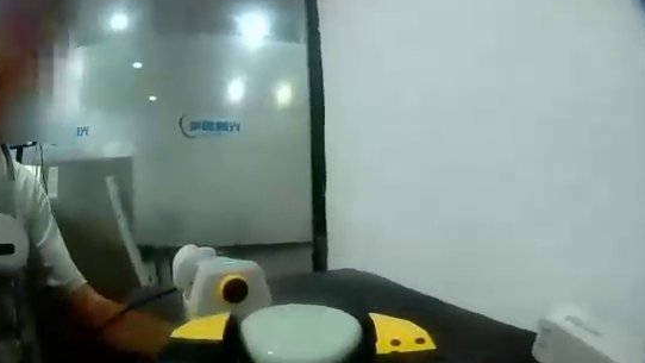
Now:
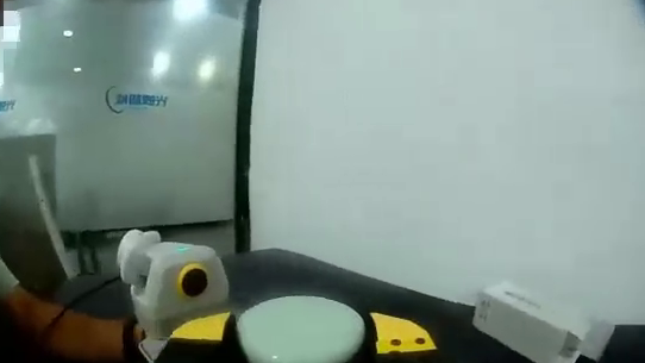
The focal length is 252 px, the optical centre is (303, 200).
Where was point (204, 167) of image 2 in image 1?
[281, 189]
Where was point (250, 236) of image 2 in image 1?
[327, 256]
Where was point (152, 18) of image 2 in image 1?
[220, 49]
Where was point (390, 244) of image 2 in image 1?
[459, 265]
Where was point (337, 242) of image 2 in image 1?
[408, 263]
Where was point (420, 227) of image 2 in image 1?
[488, 247]
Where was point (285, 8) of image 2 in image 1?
[343, 29]
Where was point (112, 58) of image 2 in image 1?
[183, 89]
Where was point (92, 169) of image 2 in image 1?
[169, 190]
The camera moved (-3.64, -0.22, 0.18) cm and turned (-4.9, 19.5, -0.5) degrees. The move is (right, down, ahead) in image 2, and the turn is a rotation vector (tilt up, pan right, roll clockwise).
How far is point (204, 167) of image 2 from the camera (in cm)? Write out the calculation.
In image 1: (281, 189)
Lens distortion: too large to triangulate
Depth: about 89.6 cm
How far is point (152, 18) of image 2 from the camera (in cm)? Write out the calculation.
In image 1: (220, 49)
Lens distortion: too large to triangulate
Depth: about 65.4 cm
